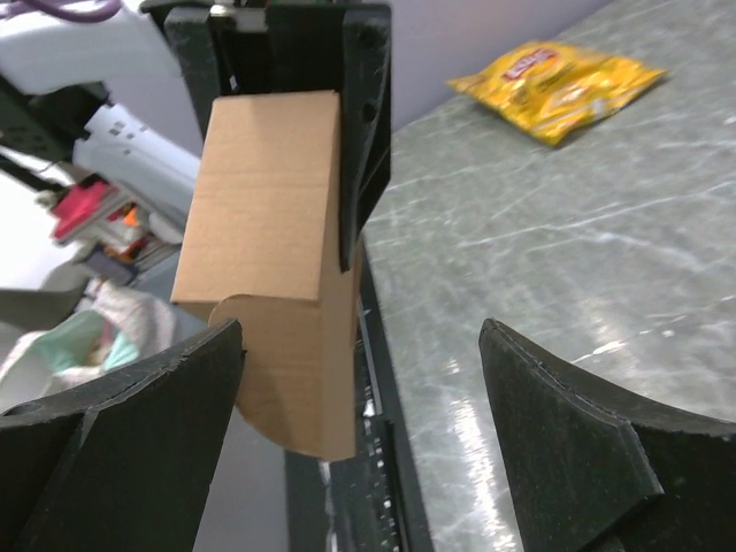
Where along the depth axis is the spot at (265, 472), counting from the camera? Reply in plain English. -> Looks like 51.3 cm.
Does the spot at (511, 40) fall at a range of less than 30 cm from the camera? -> no
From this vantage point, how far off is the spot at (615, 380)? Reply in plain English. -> It's about 38.8 cm away.
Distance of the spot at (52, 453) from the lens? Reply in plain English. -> Around 6.3 cm.
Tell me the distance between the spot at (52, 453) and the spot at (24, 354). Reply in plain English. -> Somewhere around 75.4 cm.
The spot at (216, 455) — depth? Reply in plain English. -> Close to 12.5 cm.
